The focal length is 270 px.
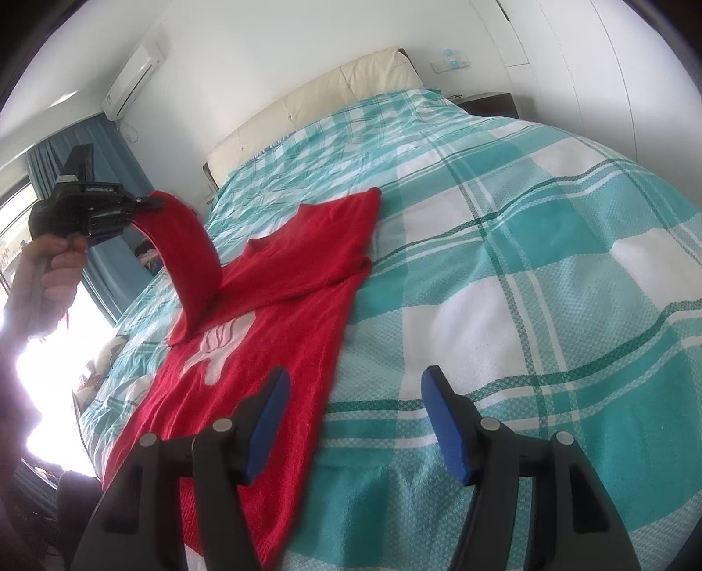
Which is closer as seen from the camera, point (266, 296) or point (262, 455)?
point (262, 455)

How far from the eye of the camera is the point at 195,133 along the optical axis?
160.7 cm

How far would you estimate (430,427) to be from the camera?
0.385ft

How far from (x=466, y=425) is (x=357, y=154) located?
35.08 inches

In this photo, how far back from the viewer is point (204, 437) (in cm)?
6.5

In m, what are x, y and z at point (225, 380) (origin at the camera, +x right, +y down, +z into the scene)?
(-0.113, 0.069, 0.215)

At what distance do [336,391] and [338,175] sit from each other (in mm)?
599

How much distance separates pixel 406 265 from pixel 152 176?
284.7 cm

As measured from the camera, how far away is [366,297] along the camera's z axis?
0.218 metres

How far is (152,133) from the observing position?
1581 mm

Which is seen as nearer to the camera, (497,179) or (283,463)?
(283,463)

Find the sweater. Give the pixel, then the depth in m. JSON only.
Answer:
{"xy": [281, 281], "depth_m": 0.309}

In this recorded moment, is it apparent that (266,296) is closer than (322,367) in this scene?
No

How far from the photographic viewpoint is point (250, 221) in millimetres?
750

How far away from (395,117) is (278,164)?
703 mm

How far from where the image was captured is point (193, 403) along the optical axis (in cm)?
21.1

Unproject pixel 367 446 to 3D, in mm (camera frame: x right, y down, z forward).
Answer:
(8, 74, 125)

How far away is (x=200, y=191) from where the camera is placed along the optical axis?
77.40 inches
